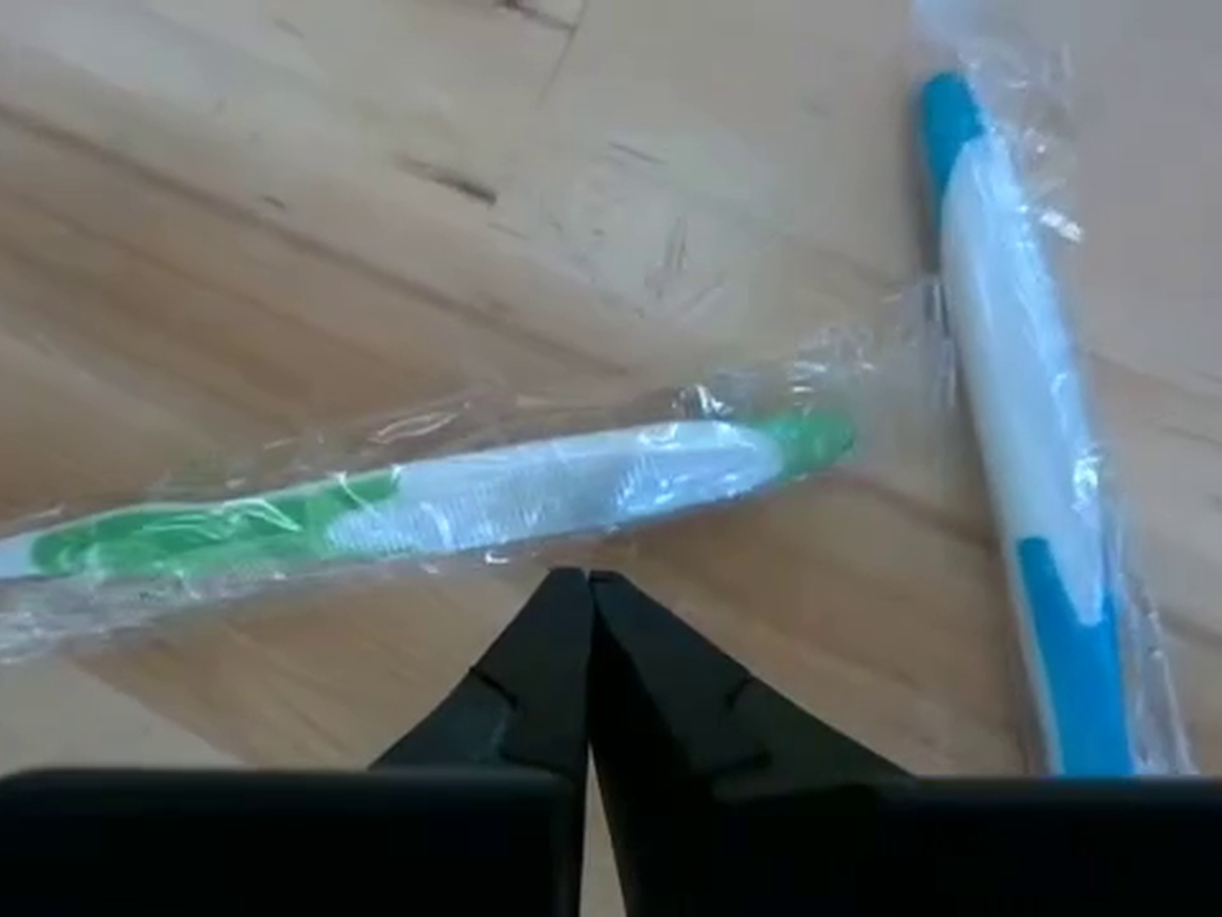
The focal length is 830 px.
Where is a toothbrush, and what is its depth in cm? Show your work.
Position in the image: (1004, 309)
Edge pixels: (980, 435), (1084, 412)
Size in pixels = √((1084 − 980)² + (435 − 412)²) = 107 px
Real size ≈ 1.3 cm
Distance from the camera = focal length × real size ÷ size in pixels = 830 × 1.3 ÷ 107 = 10.1 cm
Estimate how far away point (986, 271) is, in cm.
10.2
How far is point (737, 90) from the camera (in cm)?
11.1
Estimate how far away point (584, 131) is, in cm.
11.4
